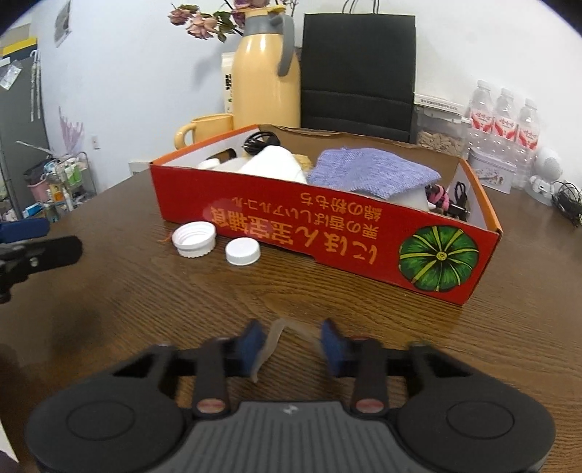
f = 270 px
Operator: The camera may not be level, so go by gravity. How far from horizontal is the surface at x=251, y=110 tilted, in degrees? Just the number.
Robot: 87
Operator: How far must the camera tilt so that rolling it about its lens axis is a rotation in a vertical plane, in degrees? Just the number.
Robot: 33
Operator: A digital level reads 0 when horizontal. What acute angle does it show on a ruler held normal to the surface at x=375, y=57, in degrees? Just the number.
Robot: 2
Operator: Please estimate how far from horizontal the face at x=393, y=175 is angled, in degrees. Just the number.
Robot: 6
